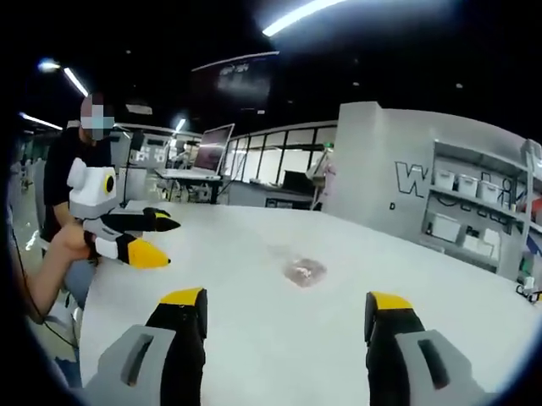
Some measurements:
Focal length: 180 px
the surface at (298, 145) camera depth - 461.5 cm
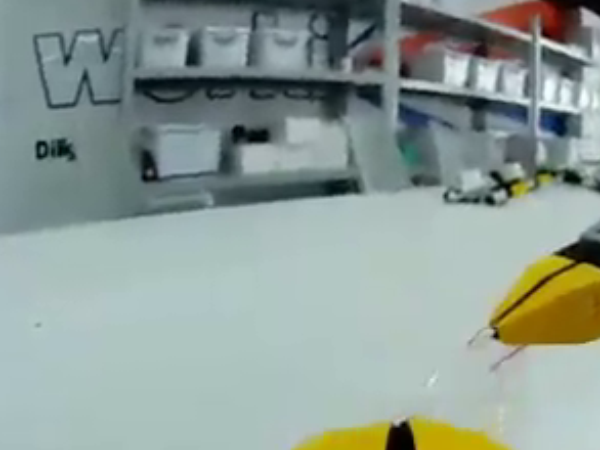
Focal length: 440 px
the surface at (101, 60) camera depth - 257.1 cm
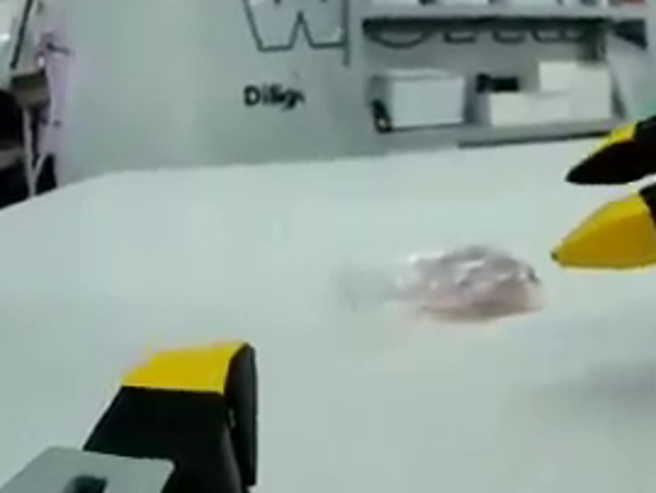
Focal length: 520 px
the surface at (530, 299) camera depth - 31.0 cm
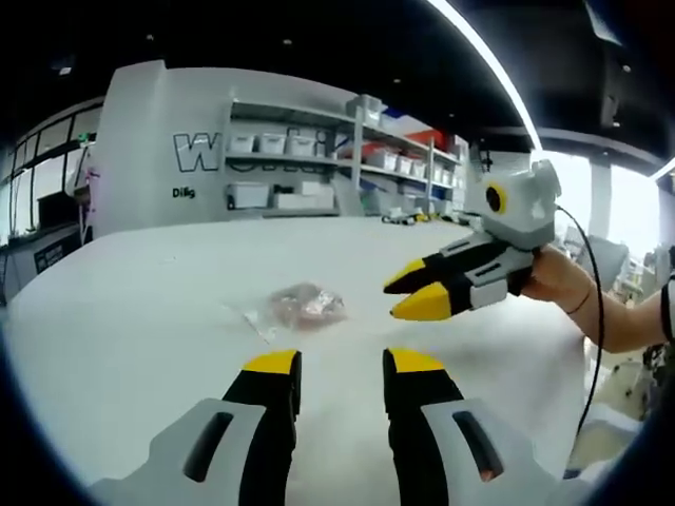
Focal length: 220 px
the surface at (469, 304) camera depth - 16.3 cm
